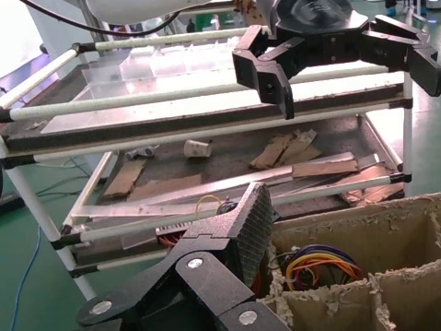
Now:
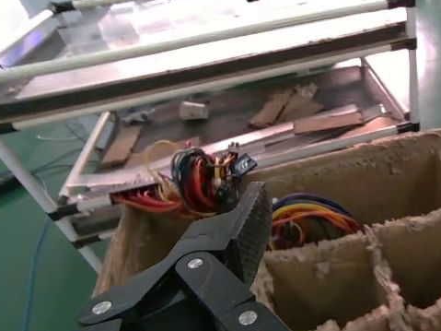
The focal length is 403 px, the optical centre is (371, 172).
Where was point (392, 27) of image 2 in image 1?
[391, 87]
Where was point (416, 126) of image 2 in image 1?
[408, 177]
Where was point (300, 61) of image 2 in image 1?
[305, 113]
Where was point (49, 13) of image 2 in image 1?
[72, 53]
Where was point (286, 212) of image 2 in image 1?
[305, 260]
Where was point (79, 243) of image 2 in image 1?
[76, 273]
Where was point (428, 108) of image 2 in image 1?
[419, 158]
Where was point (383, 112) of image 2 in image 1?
[377, 162]
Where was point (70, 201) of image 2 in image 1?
[73, 231]
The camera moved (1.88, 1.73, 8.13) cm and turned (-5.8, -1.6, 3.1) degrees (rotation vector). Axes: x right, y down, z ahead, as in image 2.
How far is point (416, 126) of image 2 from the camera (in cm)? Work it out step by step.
Same point in image 1: (408, 177)
Lens distortion: small
Corrected for the turn = (408, 177) rotated by (5.8, 1.6, -3.1) degrees = (419, 134)
Disparity in y = 134 − 126 = 8 px, too small to triangulate
Depth by eye ≈ 129.1 cm
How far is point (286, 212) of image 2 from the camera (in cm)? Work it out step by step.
Same point in image 1: (305, 260)
Lens distortion: small
Corrected for the turn = (305, 260) rotated by (5.8, 1.6, -3.1) degrees = (321, 221)
Disparity in x = 321 − 286 = 35 px
Pixels from centre = 321 − 371 = -50 px
Depth = (focal length × move right − pixels from centre × move ahead) ÷ disparity = (403 × 1.88 − (-50) × 8.13) ÷ 35 = (757.64 − (-406.5)) ÷ 35 = 1164.14 ÷ 35 = 33.3 cm
